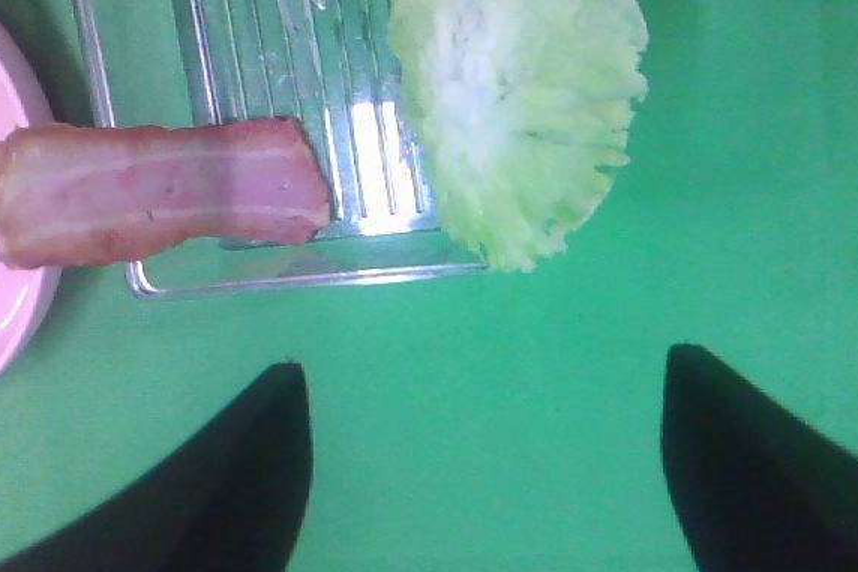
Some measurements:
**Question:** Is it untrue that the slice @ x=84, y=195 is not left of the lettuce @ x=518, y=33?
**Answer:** yes

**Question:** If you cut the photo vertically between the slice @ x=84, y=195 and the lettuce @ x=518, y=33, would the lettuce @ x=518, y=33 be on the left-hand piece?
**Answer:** no

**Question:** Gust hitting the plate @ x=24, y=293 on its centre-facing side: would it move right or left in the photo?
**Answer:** left

